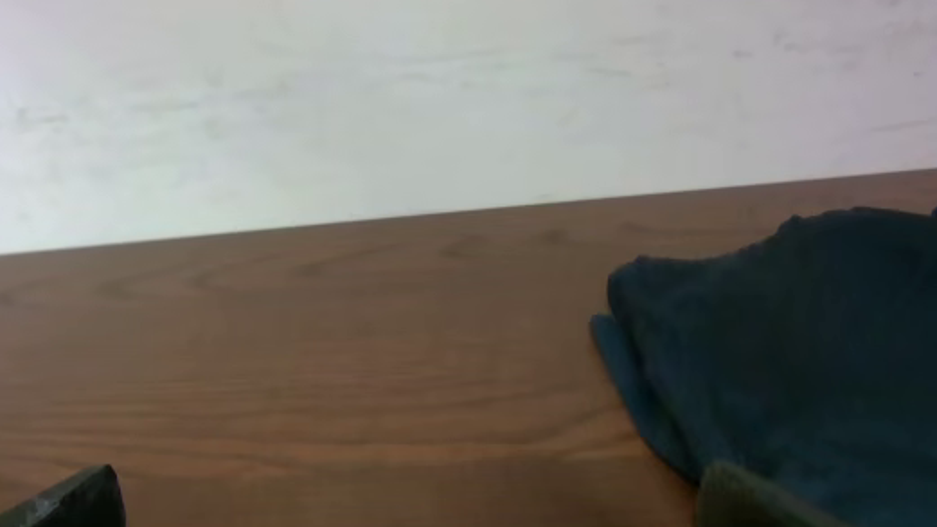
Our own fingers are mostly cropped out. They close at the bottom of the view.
### sideways move needed to align with the navy fabric @ column 792, row 348?
right by 21.5 cm

### How far should the end effector advance along its axis to be level with the navy fabric @ column 792, row 348?
around 21.3 cm

